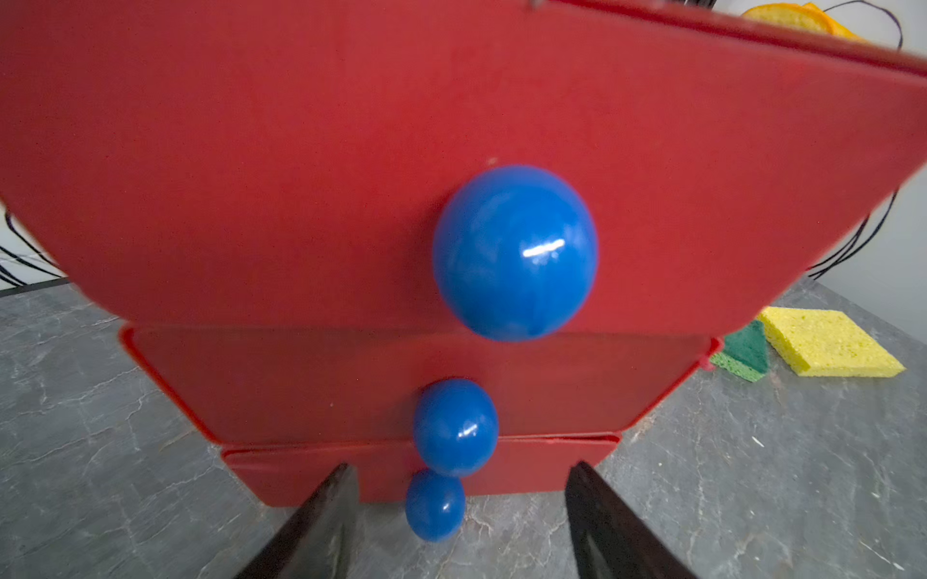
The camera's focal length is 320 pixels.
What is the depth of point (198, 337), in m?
0.09
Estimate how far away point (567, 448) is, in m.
0.16
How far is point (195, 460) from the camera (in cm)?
19.6
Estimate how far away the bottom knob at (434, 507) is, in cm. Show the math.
Physical size ≈ 2.9 cm
Opposite edges: (405, 498), (463, 516)
Apparent size = sqrt((463 - 405)^2 + (516 - 498)^2) = 61 px
Distance from the camera = focal length * physical size / apparent size = 320 * 2.9 / 61 = 15.2 cm
